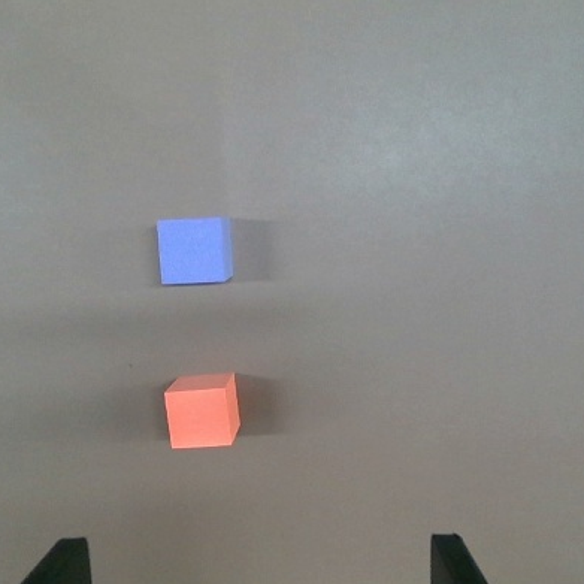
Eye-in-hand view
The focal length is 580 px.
Which half of the photo would you search to find the orange block at column 200, row 401, left or right?

left

Which border of the frame, right or left, lies furthest from the sky-blue block at column 194, row 244?

right

Suppose the wrist-camera picture is spun 180 degrees. Of the sky-blue block at column 194, row 244 or the orange block at column 200, row 401, which ends up closer to the image's top?

the orange block

